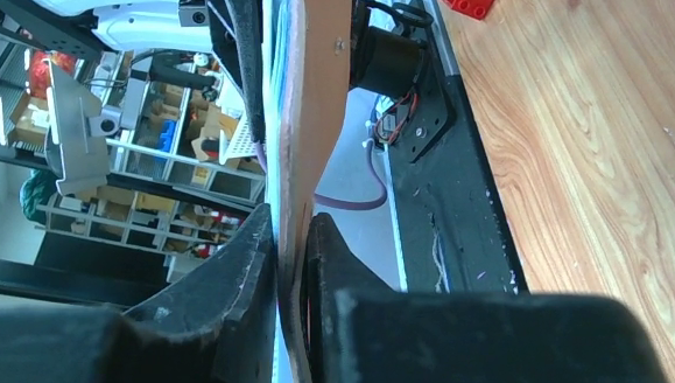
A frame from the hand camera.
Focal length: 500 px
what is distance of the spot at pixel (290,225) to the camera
roughly 0.130 m
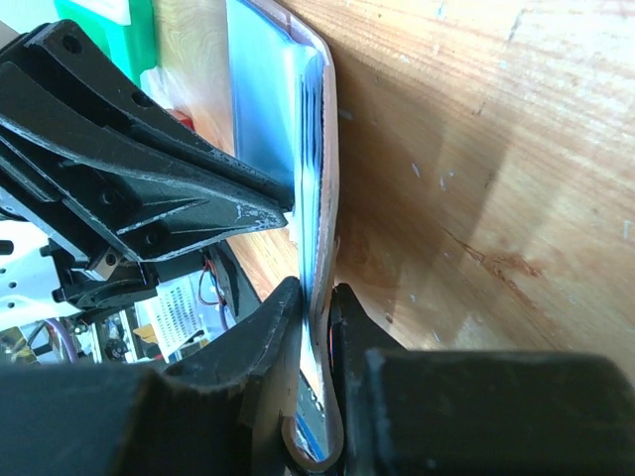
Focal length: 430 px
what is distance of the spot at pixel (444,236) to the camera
roughly 0.117 m
